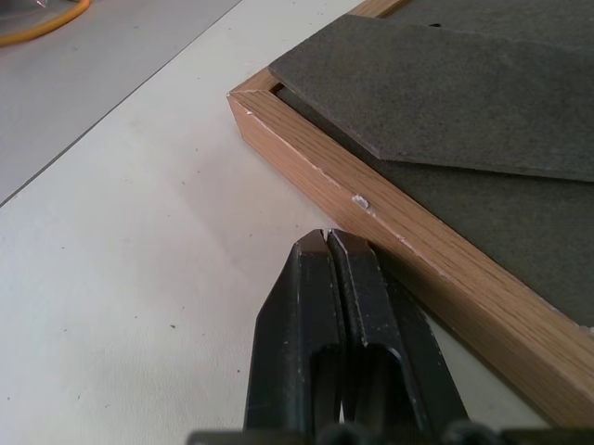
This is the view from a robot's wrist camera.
1. Give me the range from the camera to pixel (x=354, y=182). [centimetres] No need to be exact. Tell me briefly.
9 cm, roughly.
2. Pixel (x=215, y=140) or pixel (x=91, y=387), which one's closer? Tell me briefly.
It's pixel (x=91, y=387).
3. How far is pixel (x=448, y=108) located from pixel (x=545, y=286) in centimetres? No need to be exact. Tell me briefly.
Close to 5 cm.
4. Between pixel (x=190, y=222) and pixel (x=91, y=387), how far is it in centimetres? No need to be exact. Tell me briefly.
About 5 cm.
5. What is the depth value of pixel (x=380, y=169) in centimetres? No need to be exact. Tell me briefly.
Roughly 9 cm from the viewpoint.
6. Which is nearer to us in this shot, pixel (x=190, y=222) or pixel (x=545, y=286)? Tell me briefly.
Pretty sure it's pixel (x=545, y=286).
7. Estimate the camera's range to pixel (x=448, y=108). [centimetres] No need to be exact. Tell me briefly.
It's about 9 cm away.
